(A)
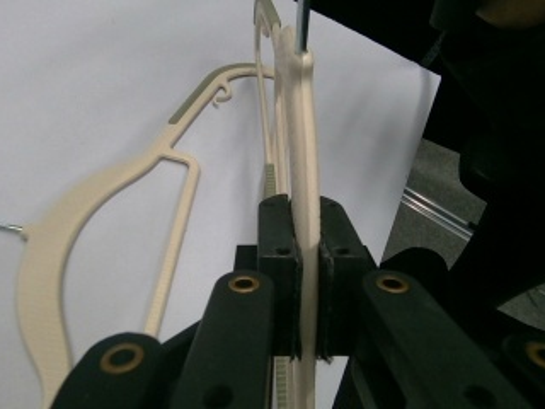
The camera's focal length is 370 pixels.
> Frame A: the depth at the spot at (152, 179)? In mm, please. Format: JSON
{"value_mm": 221}
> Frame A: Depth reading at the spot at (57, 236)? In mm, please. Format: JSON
{"value_mm": 181}
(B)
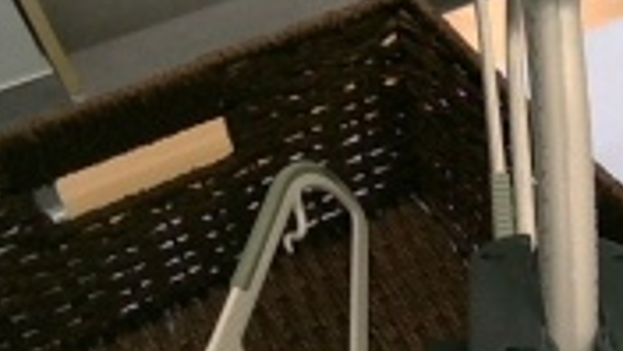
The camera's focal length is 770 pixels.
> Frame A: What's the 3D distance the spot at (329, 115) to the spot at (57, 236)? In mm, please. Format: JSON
{"value_mm": 228}
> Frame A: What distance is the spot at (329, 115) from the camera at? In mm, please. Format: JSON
{"value_mm": 318}
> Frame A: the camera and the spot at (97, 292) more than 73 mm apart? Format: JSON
{"value": true}
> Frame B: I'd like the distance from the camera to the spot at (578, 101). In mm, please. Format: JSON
{"value_mm": 83}
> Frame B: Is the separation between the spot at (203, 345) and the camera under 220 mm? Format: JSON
{"value": false}
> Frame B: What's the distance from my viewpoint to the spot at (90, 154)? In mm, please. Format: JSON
{"value_mm": 322}
